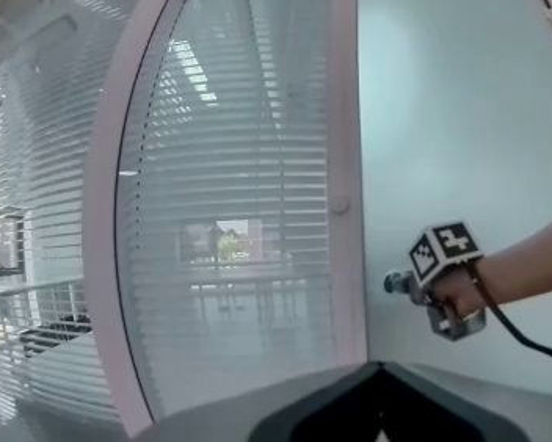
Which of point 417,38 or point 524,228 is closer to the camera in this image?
point 524,228

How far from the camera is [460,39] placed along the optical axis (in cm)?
40.1

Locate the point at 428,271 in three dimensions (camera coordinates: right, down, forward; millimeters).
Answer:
(197, 66, 259)

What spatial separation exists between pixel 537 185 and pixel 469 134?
236 millimetres

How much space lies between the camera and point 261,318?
380mm

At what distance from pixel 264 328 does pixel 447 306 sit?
291 mm

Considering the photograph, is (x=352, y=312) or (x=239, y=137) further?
(x=239, y=137)

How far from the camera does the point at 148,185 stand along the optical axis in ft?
1.386

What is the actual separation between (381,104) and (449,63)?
0.754 ft

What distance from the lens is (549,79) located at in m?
0.353

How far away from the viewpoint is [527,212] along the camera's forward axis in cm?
33.7

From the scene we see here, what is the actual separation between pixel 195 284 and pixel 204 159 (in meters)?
0.205

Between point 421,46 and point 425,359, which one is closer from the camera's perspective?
point 425,359

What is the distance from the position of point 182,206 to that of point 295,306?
0.814ft

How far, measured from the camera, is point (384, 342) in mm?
360

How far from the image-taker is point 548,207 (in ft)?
1.072

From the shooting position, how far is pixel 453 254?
0.761 feet

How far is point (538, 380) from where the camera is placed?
27.5cm

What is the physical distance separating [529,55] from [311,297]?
934 millimetres

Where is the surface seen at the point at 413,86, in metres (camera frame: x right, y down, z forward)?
(0.260, -0.292, 0.404)

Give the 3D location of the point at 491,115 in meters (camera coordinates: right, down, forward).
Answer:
(0.466, -0.271, 0.373)
